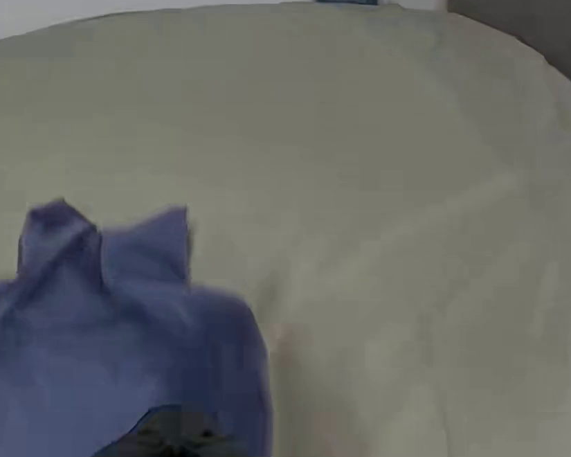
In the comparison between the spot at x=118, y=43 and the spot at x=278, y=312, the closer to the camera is the spot at x=278, y=312.
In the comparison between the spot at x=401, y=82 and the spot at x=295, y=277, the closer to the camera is the spot at x=295, y=277.
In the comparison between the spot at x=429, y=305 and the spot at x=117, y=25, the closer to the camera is the spot at x=429, y=305.
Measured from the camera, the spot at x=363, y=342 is 0.25 m away.
